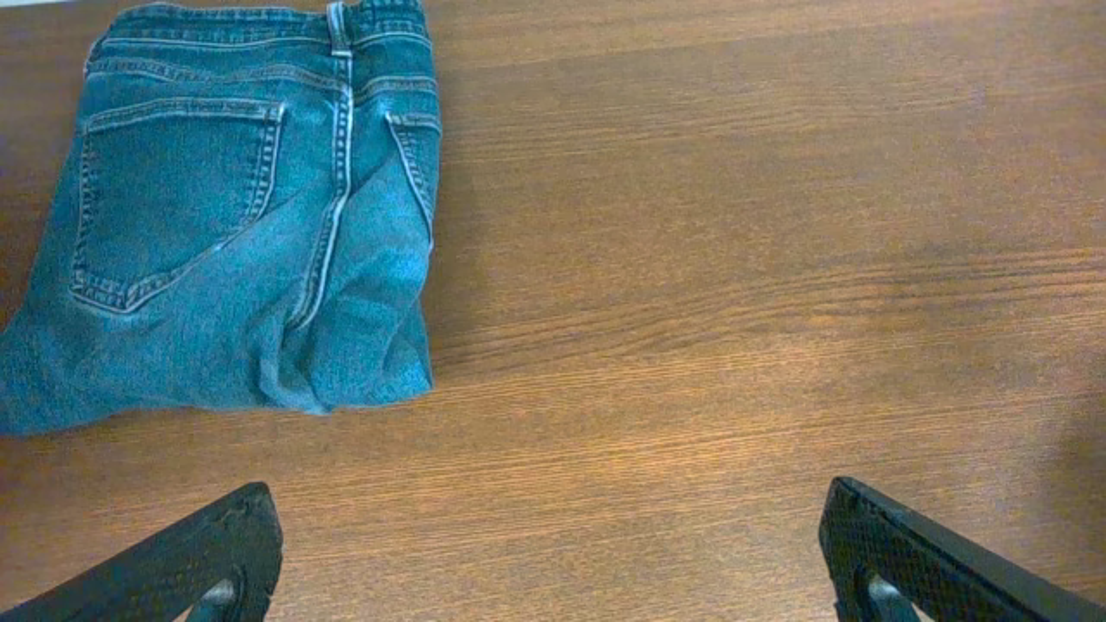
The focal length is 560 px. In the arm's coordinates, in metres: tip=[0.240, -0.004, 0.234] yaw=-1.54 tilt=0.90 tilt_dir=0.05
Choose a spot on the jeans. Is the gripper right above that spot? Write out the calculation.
Jeans: pixel (228, 277)
Where the gripper would land: (560, 558)
Error right in the picture ≈ -0.181 m
Error up in the picture ≈ 0.138 m
Picture right, in the arm's axes = (cos(yaw), sin(yaw)) = (cos(-1.54), sin(-1.54)) = (0.031, -1.000)
Picture up, in the arm's axes = (-sin(yaw), cos(yaw)) = (1.000, 0.031)
Move = error right * picture right + error up * picture up = -0.181 * (0.031, -1.000) + 0.138 * (1.000, 0.031) = (0.132, 0.185) m
Target = tip + move = (0.240, -0.004) + (0.132, 0.185) = (0.372, 0.181) m
Length of the move = sqrt(0.132^2 + 0.185^2) = 0.227 m
Lined up (within 0.02 m)? 0.227 >= 0.02, so no
